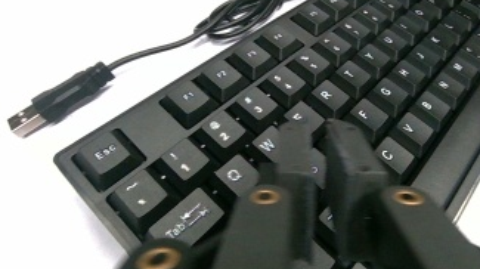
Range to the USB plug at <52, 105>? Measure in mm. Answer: Around 139 mm.
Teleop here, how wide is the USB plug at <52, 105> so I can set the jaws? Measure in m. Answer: Roughly 0.012 m.
